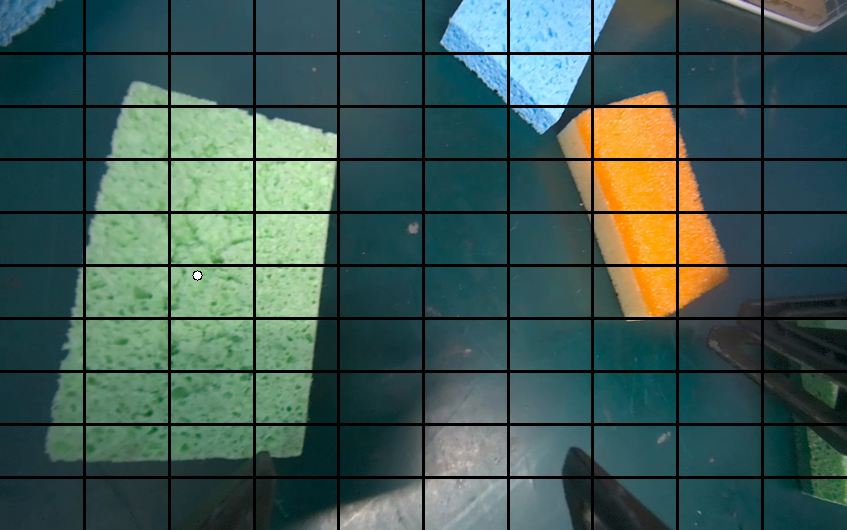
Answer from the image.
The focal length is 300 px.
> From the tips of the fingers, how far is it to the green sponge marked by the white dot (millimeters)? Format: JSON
{"value_mm": 90}
